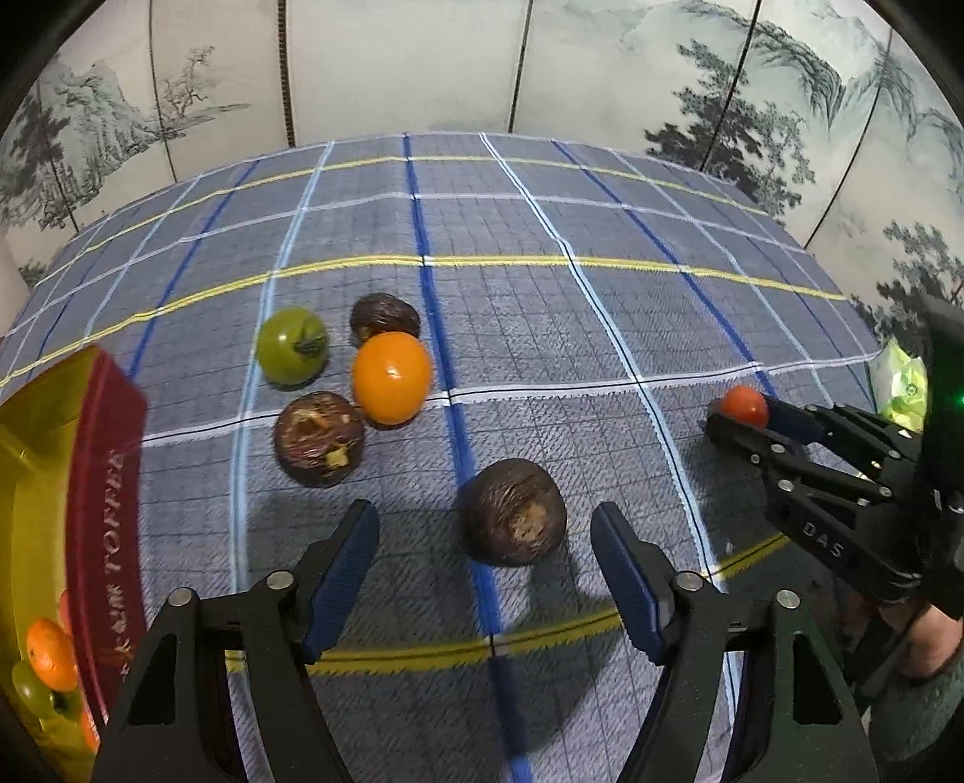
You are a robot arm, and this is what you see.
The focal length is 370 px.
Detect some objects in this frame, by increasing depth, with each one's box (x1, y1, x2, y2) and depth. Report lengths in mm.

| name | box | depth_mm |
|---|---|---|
| dark brown round fruit | [459, 458, 567, 566] | 120 |
| dark brown round fruit | [274, 392, 365, 487] | 131 |
| orange fruit | [352, 332, 432, 426] | 143 |
| green tomato | [256, 307, 329, 387] | 146 |
| dark brown round fruit | [349, 293, 421, 343] | 159 |

